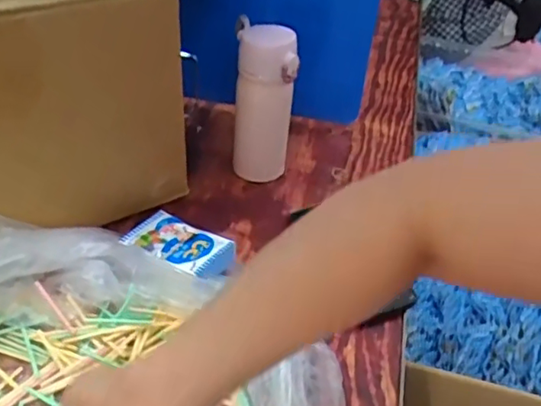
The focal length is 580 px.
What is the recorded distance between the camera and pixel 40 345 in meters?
0.531

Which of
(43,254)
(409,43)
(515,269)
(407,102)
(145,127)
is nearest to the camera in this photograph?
(515,269)

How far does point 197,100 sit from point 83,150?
0.302m

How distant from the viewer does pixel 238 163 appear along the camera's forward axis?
0.780 meters

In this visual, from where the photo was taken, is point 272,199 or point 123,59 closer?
point 123,59

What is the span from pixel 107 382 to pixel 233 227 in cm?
32.7

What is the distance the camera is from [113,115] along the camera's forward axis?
24.14 inches

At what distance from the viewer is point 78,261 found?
0.557 meters

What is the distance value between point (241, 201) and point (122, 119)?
0.178 m

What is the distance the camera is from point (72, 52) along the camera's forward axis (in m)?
0.545

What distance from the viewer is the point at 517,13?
140.7 cm

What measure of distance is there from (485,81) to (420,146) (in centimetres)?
38.9

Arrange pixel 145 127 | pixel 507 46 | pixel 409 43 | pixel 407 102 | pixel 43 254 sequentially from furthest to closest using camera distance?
pixel 507 46 > pixel 409 43 > pixel 407 102 > pixel 145 127 > pixel 43 254

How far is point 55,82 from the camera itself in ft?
1.830

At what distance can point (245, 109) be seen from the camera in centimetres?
70.8

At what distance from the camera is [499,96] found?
49.52 inches

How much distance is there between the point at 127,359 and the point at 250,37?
36.9 cm

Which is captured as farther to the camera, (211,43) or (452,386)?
(211,43)

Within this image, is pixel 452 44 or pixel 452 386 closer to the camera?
pixel 452 386

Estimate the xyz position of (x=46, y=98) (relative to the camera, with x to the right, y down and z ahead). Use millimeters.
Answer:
(-221, -104, 564)

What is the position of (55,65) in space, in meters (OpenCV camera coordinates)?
(-0.206, -0.132, 0.544)

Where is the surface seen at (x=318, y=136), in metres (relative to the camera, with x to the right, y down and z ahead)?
(0.070, -0.096, 0.839)

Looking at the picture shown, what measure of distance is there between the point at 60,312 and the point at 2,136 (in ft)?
0.583
